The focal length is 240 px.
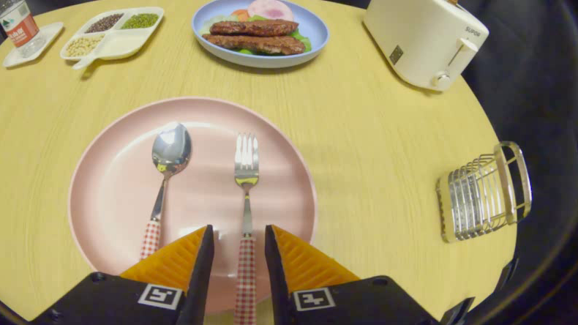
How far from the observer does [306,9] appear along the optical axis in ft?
1.07

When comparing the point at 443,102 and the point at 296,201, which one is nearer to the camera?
the point at 296,201

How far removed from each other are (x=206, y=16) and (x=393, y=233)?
416 mm

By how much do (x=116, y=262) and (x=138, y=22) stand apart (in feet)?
1.25

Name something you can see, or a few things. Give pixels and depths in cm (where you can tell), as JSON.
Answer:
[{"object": "toaster", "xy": [425, 36], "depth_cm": 24.5}, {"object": "bottle", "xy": [15, 17]}]

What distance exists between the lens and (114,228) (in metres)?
0.15

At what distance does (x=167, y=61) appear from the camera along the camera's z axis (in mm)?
246

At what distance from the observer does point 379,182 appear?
9.59 inches

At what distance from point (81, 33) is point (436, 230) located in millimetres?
611

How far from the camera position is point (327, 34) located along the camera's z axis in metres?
0.30

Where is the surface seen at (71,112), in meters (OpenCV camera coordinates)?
(-0.245, -0.054, 0.176)

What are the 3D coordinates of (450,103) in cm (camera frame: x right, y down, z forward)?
(31.6, -10.9, 35.9)

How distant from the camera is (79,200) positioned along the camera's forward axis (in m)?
0.13

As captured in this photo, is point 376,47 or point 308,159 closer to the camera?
point 308,159

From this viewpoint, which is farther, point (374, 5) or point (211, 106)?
point (374, 5)

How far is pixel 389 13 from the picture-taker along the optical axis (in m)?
0.30

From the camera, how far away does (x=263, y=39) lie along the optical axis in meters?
0.26

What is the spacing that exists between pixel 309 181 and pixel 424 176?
17.7cm
